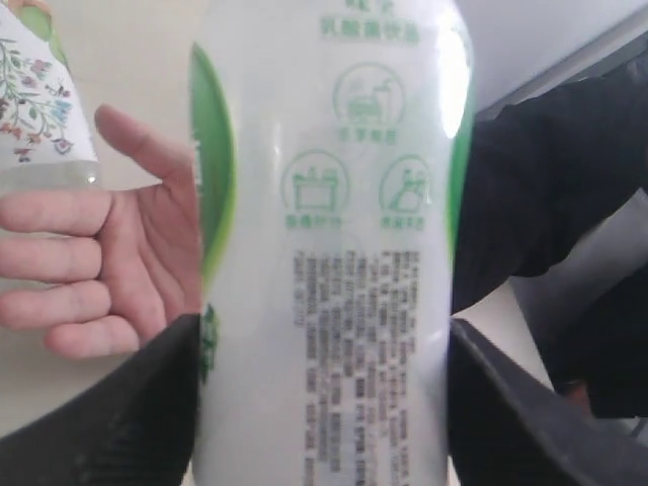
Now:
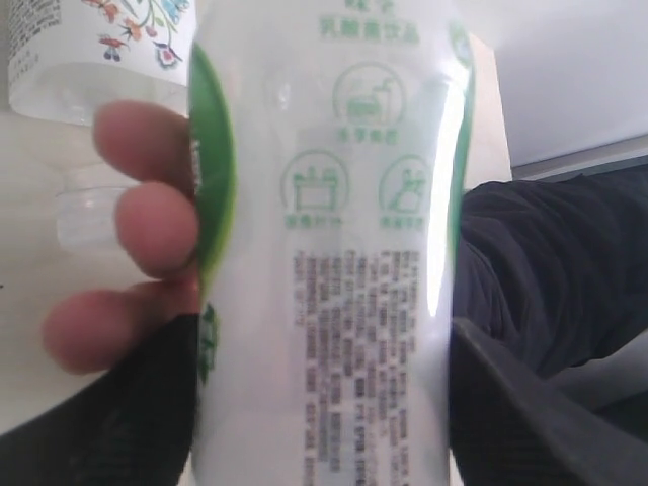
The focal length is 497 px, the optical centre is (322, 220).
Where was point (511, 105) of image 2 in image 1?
hidden
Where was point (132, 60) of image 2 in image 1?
[37, 157]
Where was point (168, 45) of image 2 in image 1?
[61, 139]
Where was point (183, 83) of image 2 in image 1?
[79, 159]
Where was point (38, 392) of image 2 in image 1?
[52, 380]
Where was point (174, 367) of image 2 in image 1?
on the gripper
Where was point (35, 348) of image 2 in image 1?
[43, 354]
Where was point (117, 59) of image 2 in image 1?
[27, 160]
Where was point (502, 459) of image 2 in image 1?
on the gripper
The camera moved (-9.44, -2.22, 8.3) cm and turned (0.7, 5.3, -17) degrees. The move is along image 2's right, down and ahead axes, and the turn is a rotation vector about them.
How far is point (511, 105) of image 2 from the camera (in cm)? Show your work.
Match in image 1: hidden, so can't triangulate
Depth by eye ≈ 79.6 cm
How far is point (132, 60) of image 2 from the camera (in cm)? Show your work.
Match in image 1: (37, 157)
Lens distortion: small
With the camera's turn undone = (37, 157) rotated by (-0.7, -5.3, 17) degrees = (6, 68)
Parallax in x = 6 − 132 = -126 px
Pixels from centre = 6 − 322 = -316 px
Depth = (focal length × move right − pixels from centre × move ahead) ÷ parallax = (497 × (-9.44) − (-316) × 8.3) ÷ (-126) = (-4691.68 − (-2622.8)) ÷ (-126) = -2068.88 ÷ (-126) = 16.4 cm
